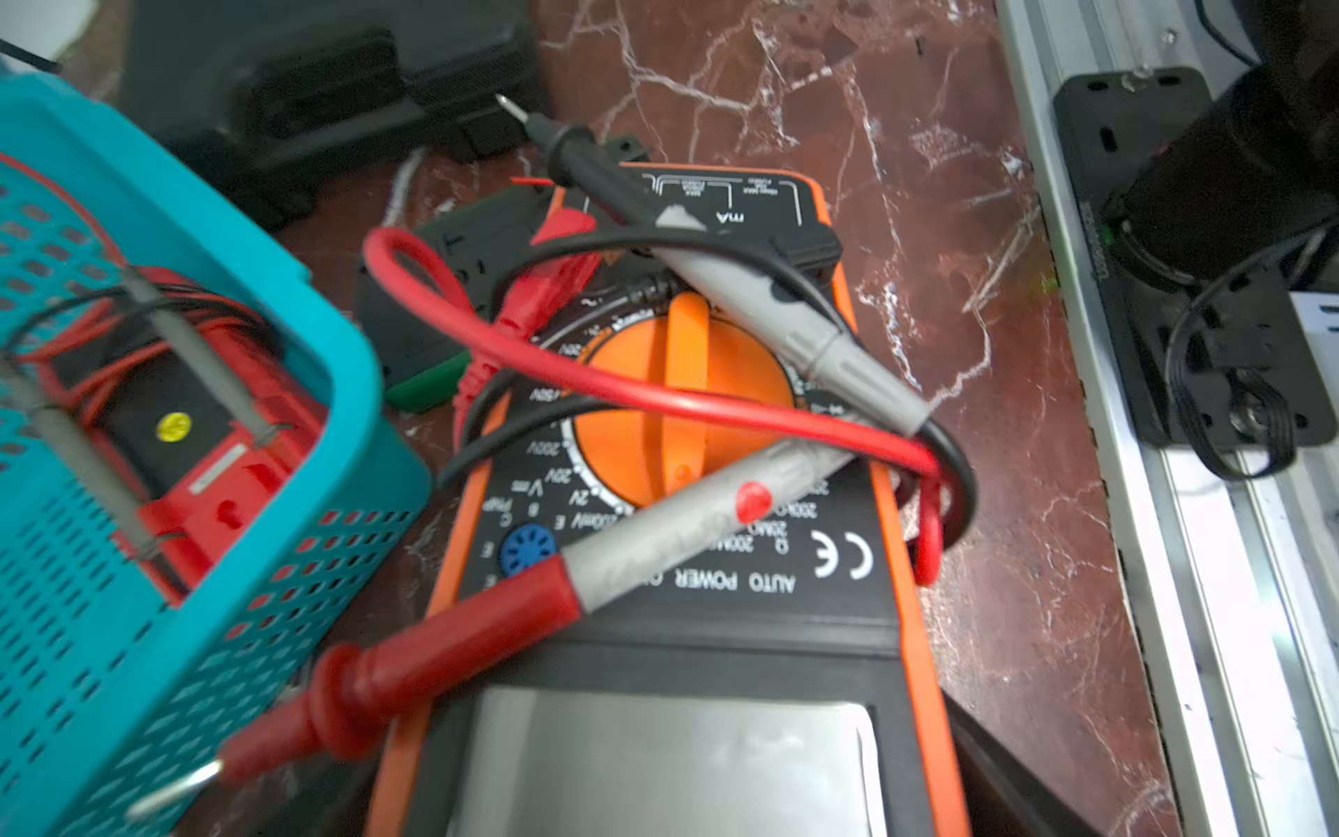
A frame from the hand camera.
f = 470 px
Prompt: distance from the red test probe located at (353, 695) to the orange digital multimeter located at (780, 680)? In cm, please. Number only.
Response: 5.7

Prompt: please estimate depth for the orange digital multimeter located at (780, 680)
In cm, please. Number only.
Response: 6.8

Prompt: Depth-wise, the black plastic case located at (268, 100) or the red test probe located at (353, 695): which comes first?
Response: red test probe

